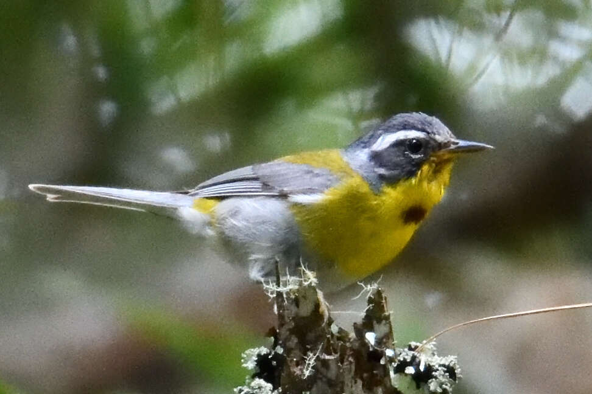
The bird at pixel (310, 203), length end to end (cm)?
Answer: 12.8 centimetres, roughly.
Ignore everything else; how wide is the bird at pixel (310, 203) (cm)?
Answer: I'd put it at 3.8 centimetres.
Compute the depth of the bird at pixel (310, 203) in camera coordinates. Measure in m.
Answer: Estimated at 0.308 metres.
